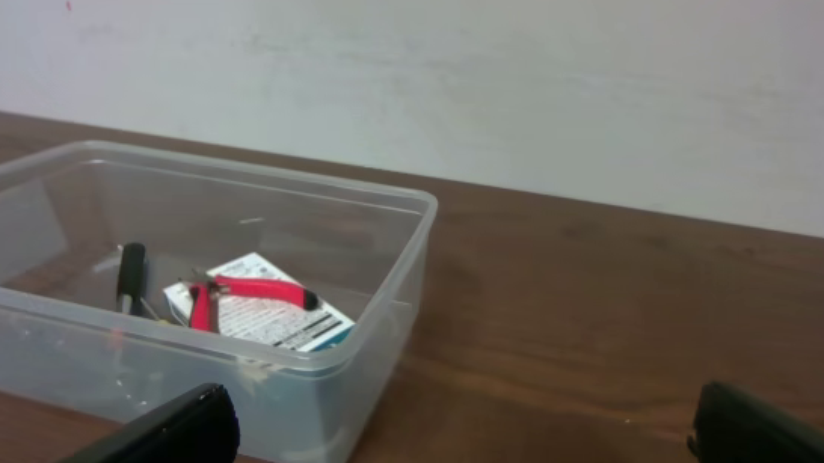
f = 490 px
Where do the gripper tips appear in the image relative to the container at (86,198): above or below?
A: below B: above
A
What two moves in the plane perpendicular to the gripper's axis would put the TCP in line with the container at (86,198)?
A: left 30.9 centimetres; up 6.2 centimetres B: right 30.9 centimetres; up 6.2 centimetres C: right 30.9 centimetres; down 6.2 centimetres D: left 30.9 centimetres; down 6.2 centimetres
D
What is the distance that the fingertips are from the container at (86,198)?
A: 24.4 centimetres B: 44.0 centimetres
B
